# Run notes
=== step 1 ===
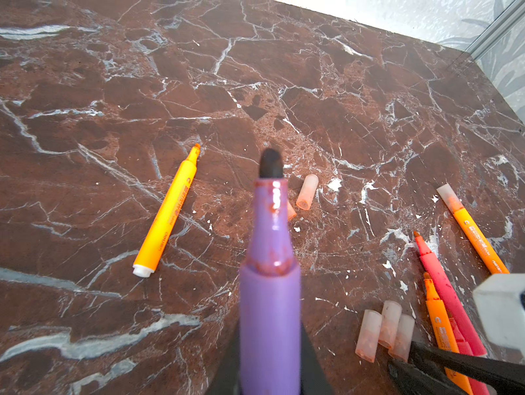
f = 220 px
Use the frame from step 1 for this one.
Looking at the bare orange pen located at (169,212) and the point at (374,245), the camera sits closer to the bare orange pen located at (169,212).
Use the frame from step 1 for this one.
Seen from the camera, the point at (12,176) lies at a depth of 18.4 cm.
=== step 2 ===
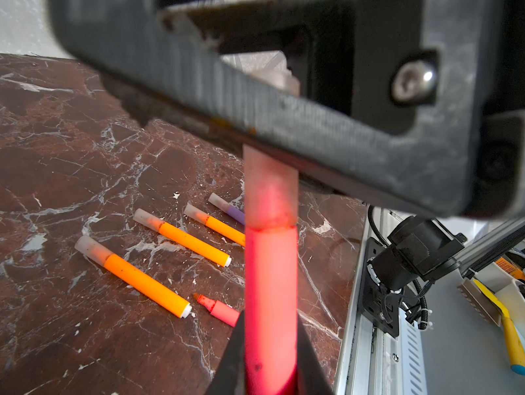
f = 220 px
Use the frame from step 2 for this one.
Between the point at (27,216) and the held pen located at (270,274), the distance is 31.1 cm.
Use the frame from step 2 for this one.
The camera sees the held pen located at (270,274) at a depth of 5.8 cm.
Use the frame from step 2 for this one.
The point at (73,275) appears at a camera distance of 22.5 cm.
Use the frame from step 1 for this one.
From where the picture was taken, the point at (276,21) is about 38.4 cm away.
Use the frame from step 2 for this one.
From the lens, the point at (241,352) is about 7.2 cm away.
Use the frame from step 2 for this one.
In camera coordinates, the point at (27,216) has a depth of 24.4 cm.
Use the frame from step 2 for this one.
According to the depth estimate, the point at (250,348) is 6.3 cm from the camera.
